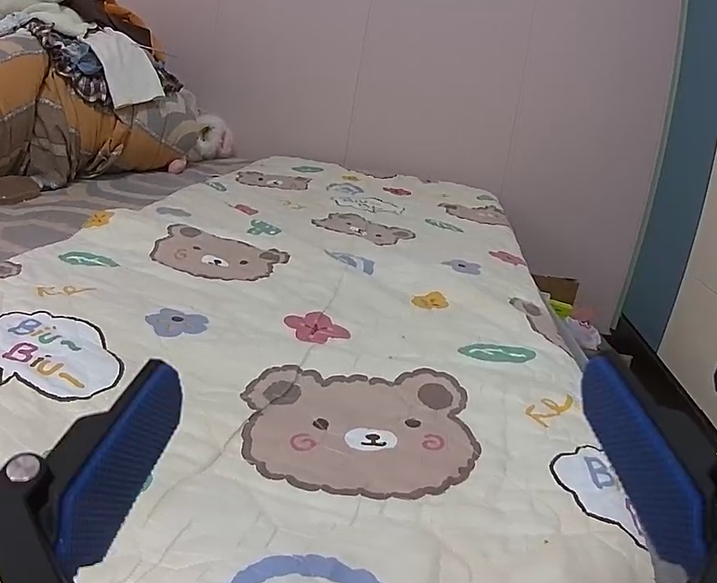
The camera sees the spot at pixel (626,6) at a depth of 1.47 m.
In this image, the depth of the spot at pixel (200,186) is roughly 1.27 m.
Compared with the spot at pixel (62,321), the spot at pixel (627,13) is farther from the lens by 0.96 m.
